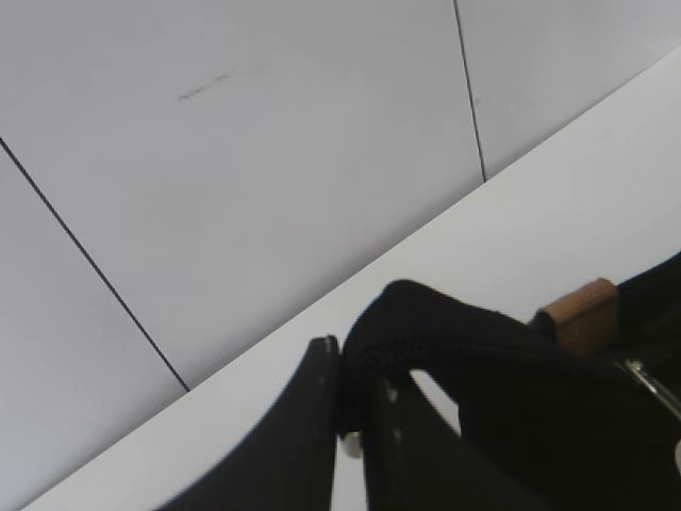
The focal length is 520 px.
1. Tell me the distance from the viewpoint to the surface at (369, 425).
9.1 cm
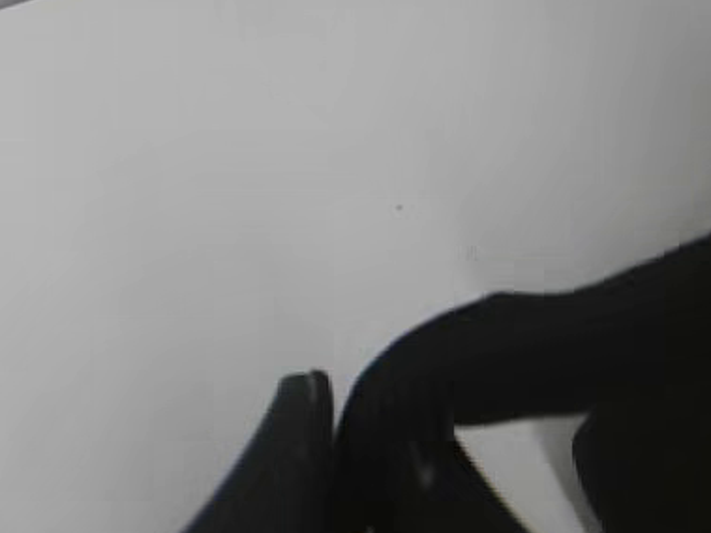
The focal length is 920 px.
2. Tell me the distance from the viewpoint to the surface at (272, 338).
30.6 cm
